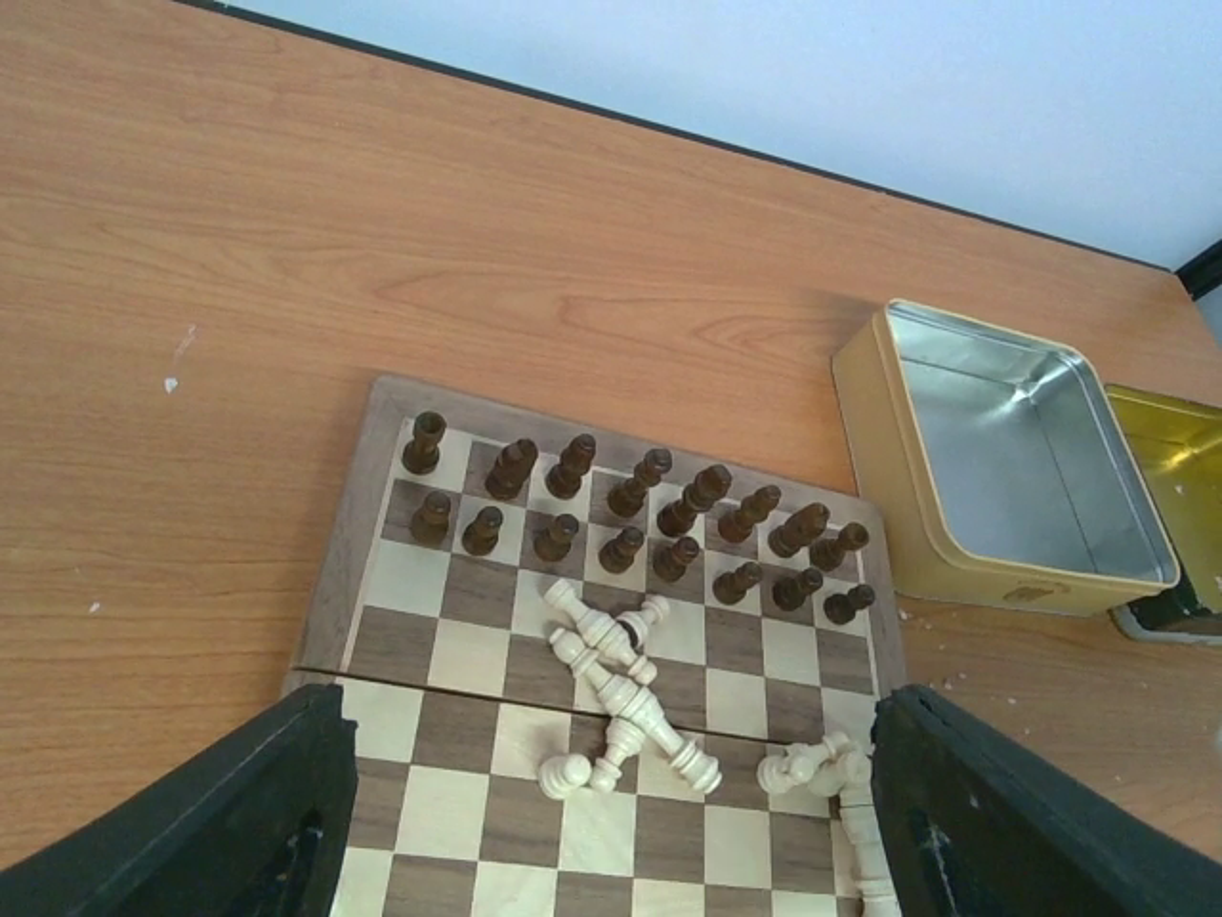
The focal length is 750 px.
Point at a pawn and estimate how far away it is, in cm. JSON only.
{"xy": [482, 535], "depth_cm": 31.8}
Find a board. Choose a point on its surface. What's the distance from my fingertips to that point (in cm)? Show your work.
Where the fingertips would meet: pixel (615, 734), depth ~ 9.5 cm
Board: pixel (430, 635), depth ~ 30.5 cm
Forward = object depth - fingertip depth = 30.5 - 9.5 = 21.0 cm
Right of the fingertips ~ -7.2 cm
Down from the fingertips ~ 3.6 cm
Straight-line distance = sqrt(forward**2 + right**2 + down**2) = sqrt(21.0**2 + (-7.2)**2 + 3.6**2) = 22.5 cm
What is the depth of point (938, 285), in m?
0.607
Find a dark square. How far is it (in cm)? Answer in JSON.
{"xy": [669, 826], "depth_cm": 30.1}
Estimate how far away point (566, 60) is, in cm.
55.3
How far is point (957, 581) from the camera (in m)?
0.416
